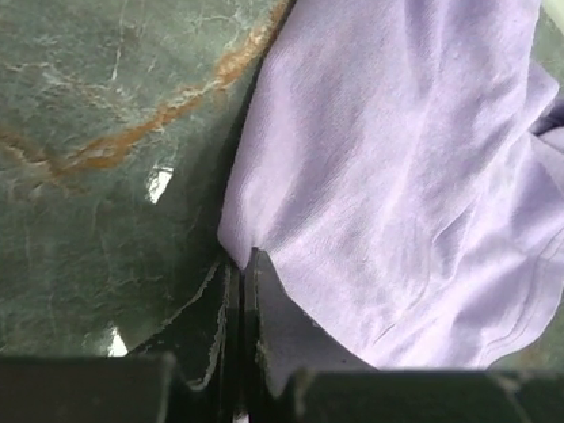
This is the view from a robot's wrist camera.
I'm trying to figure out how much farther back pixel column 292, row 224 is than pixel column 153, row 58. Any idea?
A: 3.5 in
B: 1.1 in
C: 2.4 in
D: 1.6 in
D
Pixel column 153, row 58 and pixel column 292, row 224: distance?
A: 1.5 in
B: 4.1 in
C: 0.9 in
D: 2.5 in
D
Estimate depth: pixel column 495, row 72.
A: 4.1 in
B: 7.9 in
B
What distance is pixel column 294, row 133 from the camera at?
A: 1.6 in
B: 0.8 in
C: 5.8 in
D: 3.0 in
C
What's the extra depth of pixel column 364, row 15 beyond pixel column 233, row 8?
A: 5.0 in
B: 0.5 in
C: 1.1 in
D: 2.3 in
C
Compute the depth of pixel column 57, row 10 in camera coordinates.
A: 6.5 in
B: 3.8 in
B
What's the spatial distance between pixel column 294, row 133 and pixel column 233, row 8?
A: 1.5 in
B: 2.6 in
A
